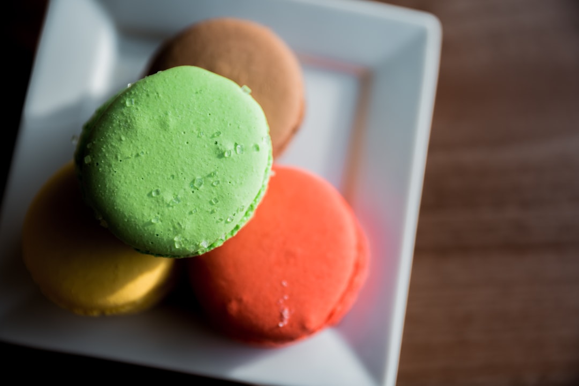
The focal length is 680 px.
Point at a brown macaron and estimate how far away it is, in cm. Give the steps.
Location: (244, 67)
Opposite edges: (185, 29), (304, 106)
Size in the image = sqrt((304 - 185)^2 + (106 - 29)^2) = 142 px
Actual size ≈ 4.0 cm
Distance from the camera = focal length * actual size / size in the image = 680 * 4.0 / 142 = 19.2 cm
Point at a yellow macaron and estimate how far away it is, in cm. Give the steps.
Location: (87, 256)
Opposite edges: (30, 206), (147, 307)
Size in the image = sqrt((147 - 30)^2 + (307 - 206)^2) = 155 px
Actual size ≈ 3.9 cm
Distance from the camera = focal length * actual size / size in the image = 680 * 3.9 / 155 = 17.1 cm
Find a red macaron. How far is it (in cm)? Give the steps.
Location: (284, 264)
Opposite edges: (222, 329), (346, 201)
Size in the image = sqrt((346 - 222)^2 + (329 - 201)^2) = 178 px
Actual size ≈ 4.7 cm
Distance from the camera = focal length * actual size / size in the image = 680 * 4.7 / 178 = 18.0 cm
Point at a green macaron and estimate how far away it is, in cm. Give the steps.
Location: (175, 161)
Opposite edges: (94, 210), (262, 111)
Size in the image = sqrt((262 - 94)^2 + (210 - 111)^2) = 195 px
Actual size ≈ 4.3 cm
Distance from the camera = focal length * actual size / size in the image = 680 * 4.3 / 195 = 15.0 cm
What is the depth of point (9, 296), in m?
0.188
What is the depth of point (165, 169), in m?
0.148
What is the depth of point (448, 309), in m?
0.229
